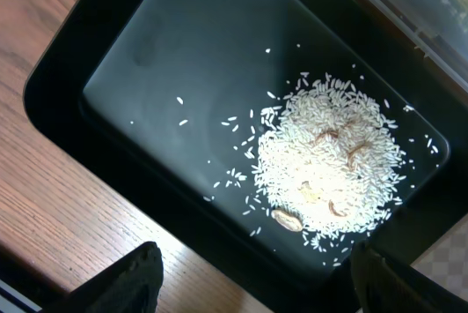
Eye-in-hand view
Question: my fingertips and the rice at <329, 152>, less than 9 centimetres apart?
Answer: no

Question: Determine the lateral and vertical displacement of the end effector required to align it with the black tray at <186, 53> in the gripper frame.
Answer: left by 4.9 centimetres / up by 4.7 centimetres

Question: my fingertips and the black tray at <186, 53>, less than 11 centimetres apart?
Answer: no

